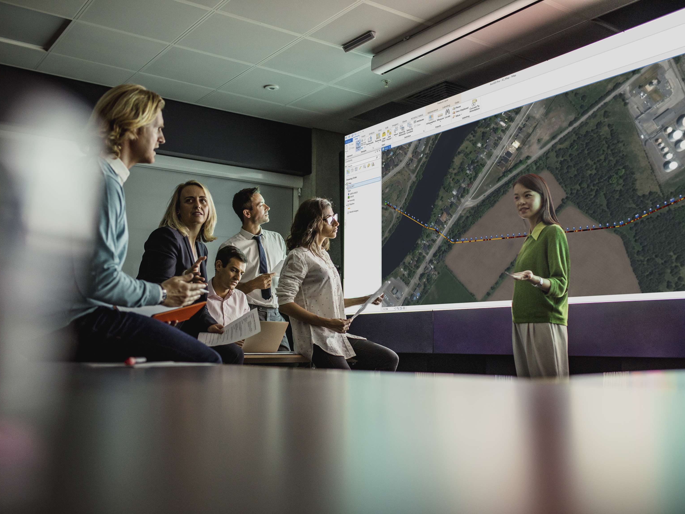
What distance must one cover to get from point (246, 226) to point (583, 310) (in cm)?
176

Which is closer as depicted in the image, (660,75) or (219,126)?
(660,75)

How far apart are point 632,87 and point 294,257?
1.83 m

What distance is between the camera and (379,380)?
15.9 inches

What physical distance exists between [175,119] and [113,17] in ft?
4.30

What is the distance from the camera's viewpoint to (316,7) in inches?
129

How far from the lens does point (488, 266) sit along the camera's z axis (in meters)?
3.38

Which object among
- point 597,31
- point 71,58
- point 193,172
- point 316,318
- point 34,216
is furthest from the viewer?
point 193,172

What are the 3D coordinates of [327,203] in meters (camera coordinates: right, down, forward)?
(-0.07, -0.23, 2.56)

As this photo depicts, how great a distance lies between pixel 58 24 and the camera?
3.54 meters

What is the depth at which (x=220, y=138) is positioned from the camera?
16.1ft

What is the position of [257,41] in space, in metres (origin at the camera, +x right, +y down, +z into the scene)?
(-0.53, -1.36, 3.69)

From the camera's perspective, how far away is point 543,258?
2658mm

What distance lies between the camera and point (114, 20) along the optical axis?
3452 mm

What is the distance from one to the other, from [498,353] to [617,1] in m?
1.97

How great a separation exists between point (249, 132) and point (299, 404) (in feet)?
16.4

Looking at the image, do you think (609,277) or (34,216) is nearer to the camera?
(34,216)

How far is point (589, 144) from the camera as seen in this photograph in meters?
2.97

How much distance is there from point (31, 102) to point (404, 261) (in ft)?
9.24

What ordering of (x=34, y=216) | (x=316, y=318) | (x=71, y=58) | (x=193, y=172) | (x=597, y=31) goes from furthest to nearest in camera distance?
(x=193, y=172), (x=71, y=58), (x=597, y=31), (x=316, y=318), (x=34, y=216)

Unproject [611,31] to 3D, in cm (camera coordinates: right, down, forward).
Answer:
(149, -125, 320)

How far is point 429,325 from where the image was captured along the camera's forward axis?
3.75 meters

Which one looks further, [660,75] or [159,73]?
[159,73]
